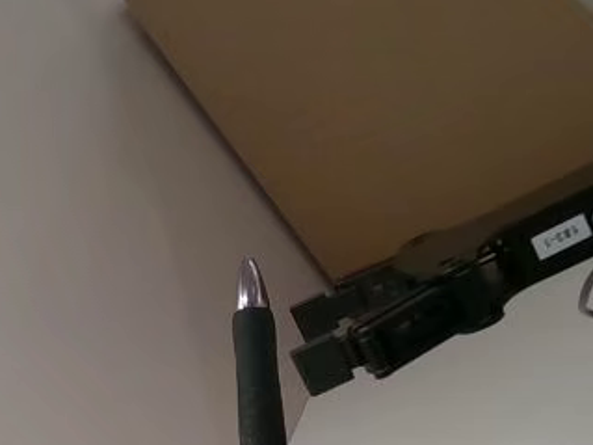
Q: Which is nearer to the camera, would you say: point (259, 313) or point (36, 250)?
A: point (259, 313)
Q: Which is nearer in depth, point (58, 259) or point (114, 155)?
A: point (58, 259)
Q: Camera distance of point (447, 401), in cm? Just the number.
A: 69.1
Q: How far off is point (13, 181) from point (540, 10), in cm? Just the number.
A: 51.9
Q: At what distance from the camera does point (13, 181) appear, in cm? Just the number.
A: 65.5
Q: In the actual world, point (36, 250) is how far from point (447, 401), in cm? Just the number.
A: 40.4
Q: Please tell me the depth of point (540, 10) as seen from the camera. Report lengths in cm. Just the number.
A: 73.1
Q: Determine the distance from point (259, 313) to point (114, 155). Report lengths in cm. Just the number.
A: 63.3
